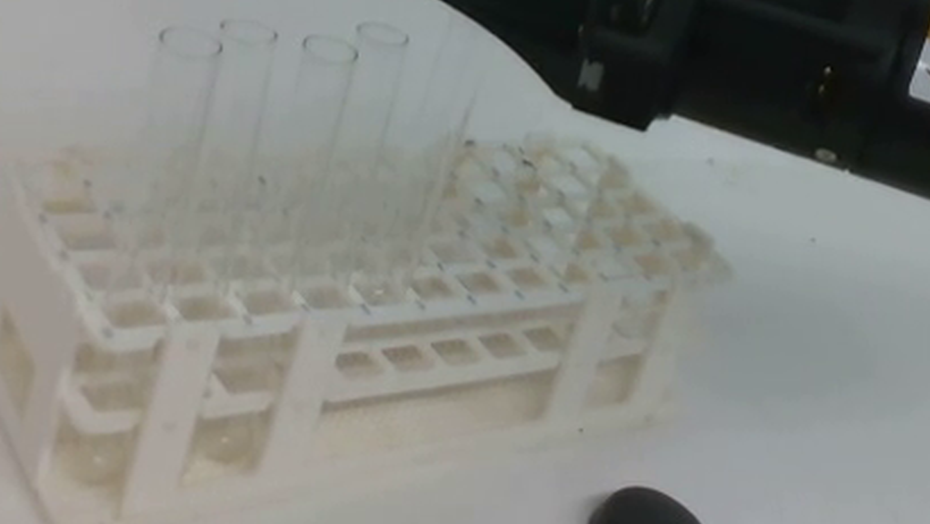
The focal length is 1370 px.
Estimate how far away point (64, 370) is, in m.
0.40
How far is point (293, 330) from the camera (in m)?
0.42
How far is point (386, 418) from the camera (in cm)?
46.9
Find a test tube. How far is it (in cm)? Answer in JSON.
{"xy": [146, 200], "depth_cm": 44.3}
